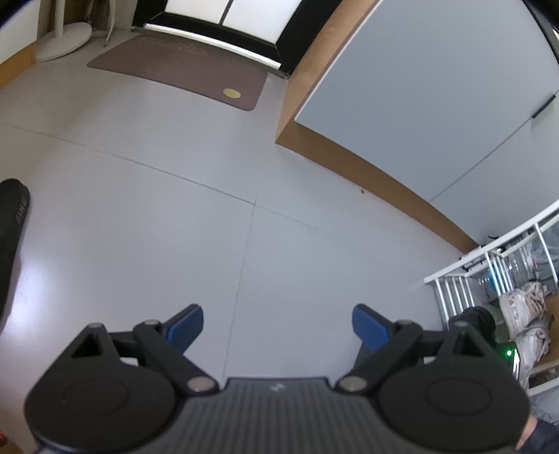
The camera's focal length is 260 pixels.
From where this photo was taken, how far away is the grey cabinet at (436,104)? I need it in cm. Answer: 44.8
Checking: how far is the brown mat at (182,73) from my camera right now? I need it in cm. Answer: 63.2
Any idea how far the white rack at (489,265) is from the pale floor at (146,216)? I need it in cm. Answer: 79.0
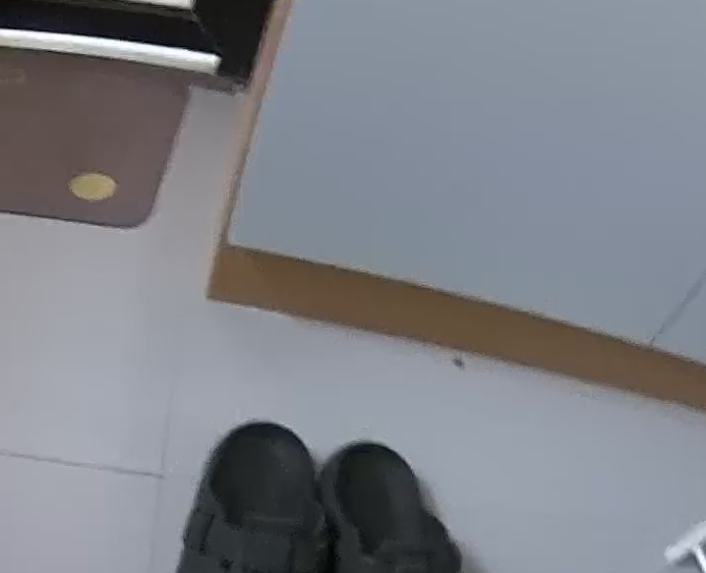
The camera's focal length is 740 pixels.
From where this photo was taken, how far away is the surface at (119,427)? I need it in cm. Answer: 63.1
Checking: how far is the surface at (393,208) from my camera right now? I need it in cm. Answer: 69.1
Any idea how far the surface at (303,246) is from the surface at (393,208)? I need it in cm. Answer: 9.7
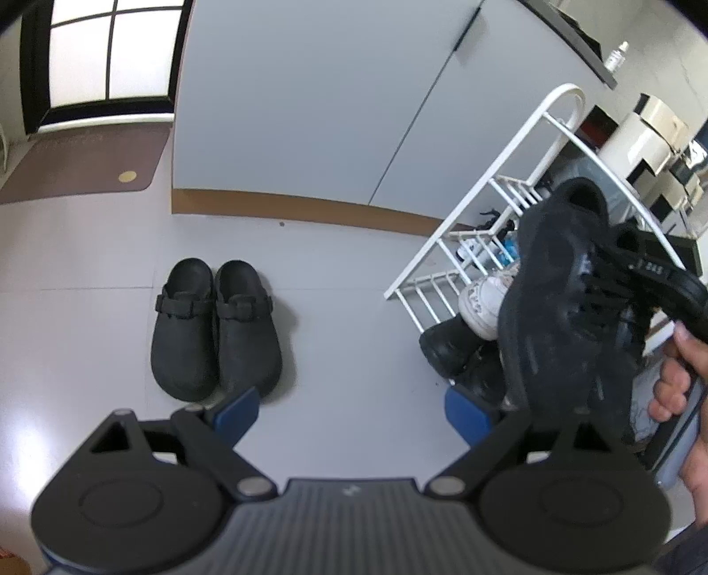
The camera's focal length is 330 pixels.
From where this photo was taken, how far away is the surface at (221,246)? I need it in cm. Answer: 71.1
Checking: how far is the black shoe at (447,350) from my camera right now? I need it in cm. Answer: 63.5
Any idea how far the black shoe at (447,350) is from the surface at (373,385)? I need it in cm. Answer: 16.8
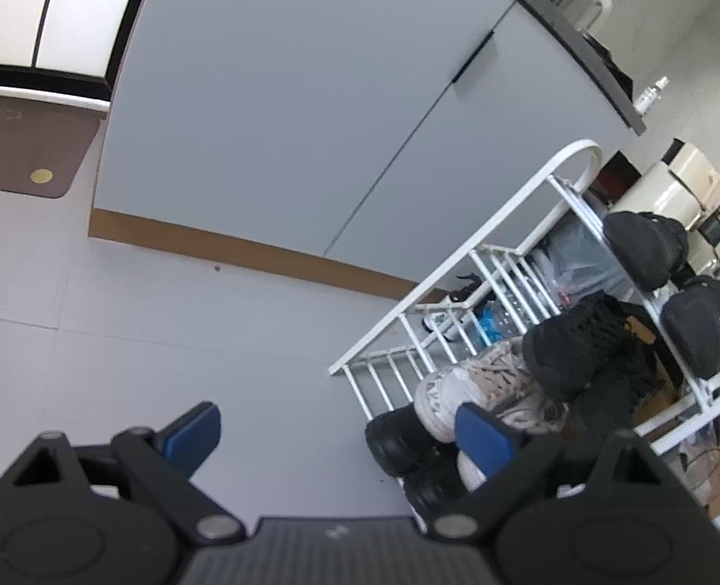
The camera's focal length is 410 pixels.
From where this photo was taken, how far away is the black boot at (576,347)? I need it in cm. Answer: 46.4
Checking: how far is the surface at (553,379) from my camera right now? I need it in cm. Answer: 42.5
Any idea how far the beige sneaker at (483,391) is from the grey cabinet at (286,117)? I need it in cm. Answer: 52.7
